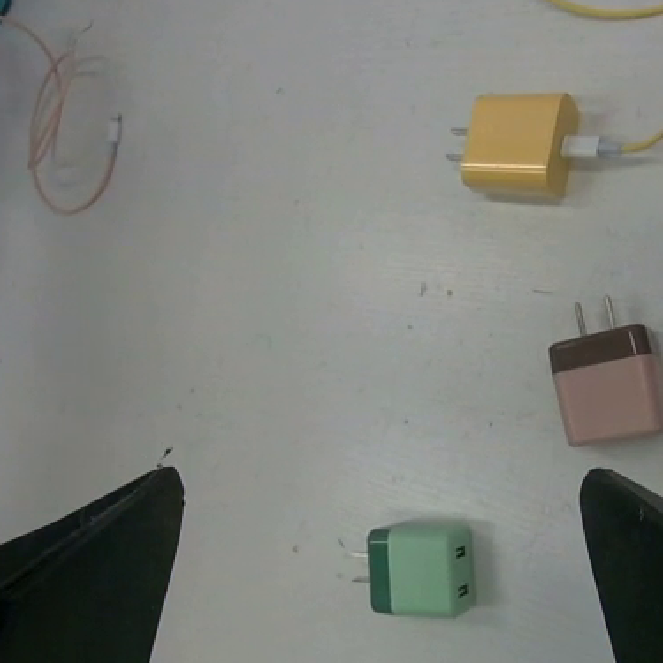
In OpenGL-style texture coordinates with v = 0 at the bottom of the image, which has the greater v, the small green charger cube at x=421, y=559 or the plug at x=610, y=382? Answer: The plug.
Someone faces the lens and wants the small green charger cube at x=421, y=559. Starting from the plug, which way should they reach, their left or right? Answer: Right.
If the photo were rotated 180 degrees, which side of the small green charger cube at x=421, y=559 would the plug be on, right or left? Answer: Left.
If objects were handed over in order from the top of the image to the bottom, which of the plug or the small green charger cube at x=421, y=559 would be handed over first? Answer: The plug.
